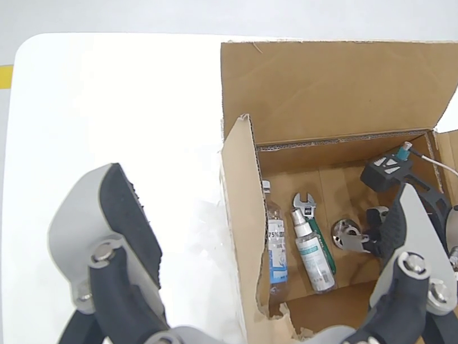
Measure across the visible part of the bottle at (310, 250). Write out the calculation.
Actual size ≈ 14.2 cm
Edge pixels: (294, 209), (326, 291)
Size in pixels = √((326 - 294)² + (291 - 209)²) = 88 px
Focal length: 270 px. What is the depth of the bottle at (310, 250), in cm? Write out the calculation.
Depth = focal length × actual size / size in pixels = 270 × 14.2 / 88 = 43.6 cm
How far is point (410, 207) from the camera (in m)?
0.105
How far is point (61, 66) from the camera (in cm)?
45.0
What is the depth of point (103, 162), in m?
0.436
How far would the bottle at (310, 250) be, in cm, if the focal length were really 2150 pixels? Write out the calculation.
Depth = focal length × actual size / size in pixels = 2150 × 14.2 / 88 = 346.9 cm
